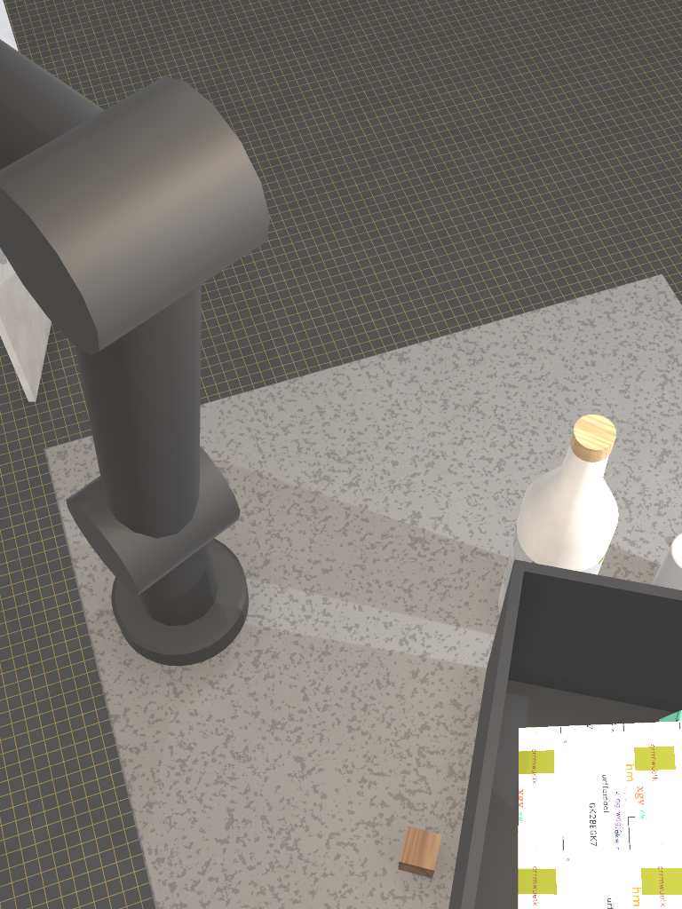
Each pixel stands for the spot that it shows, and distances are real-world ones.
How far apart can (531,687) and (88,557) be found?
43.2 cm

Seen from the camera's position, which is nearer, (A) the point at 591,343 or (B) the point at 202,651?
(B) the point at 202,651

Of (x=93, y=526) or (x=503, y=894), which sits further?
(x=503, y=894)

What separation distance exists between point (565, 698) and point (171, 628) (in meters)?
0.35

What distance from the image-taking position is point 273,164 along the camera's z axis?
8.492 ft

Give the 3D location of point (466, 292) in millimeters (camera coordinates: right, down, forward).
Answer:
(257, -331, 2392)

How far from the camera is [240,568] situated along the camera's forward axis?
1.07 m

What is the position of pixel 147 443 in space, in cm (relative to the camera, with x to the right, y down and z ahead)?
(-12.0, -0.7, 72.5)

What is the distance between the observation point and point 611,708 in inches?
40.64

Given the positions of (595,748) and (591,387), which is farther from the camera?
(591,387)

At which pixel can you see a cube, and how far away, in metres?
(419,851), 0.945 metres

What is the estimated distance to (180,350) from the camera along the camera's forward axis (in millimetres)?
639

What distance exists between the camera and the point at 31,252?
1.766 feet

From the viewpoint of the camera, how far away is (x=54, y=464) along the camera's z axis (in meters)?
1.18

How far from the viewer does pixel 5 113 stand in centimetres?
57.5

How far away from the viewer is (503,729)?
102.4 cm

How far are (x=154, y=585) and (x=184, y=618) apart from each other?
0.235 feet

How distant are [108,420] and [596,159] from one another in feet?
6.90
